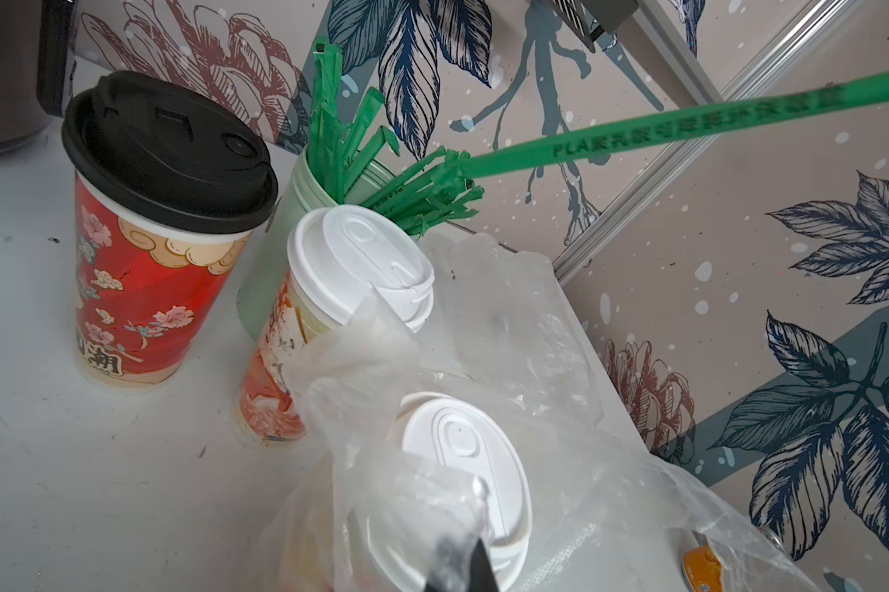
How far forward must the end effector still travel before its fingertips come level with the white lid seen at <351, 252>?
(a) 3.6 in
(b) 5.9 in
b
In which lateral direction, left or right, does the cup seen at <176, 178> sit relative to the gripper?
(a) left
(b) right
a
What lateral correction lines the TCP up with the white lid seen at <351, 252>?
(a) right 2.2 in
(b) left 2.2 in
b
From the camera, how far is the cup seen at <176, 178>?
(a) 13.3 in
(b) 48.5 in
(c) 25.4 in
(d) 7.0 in
d
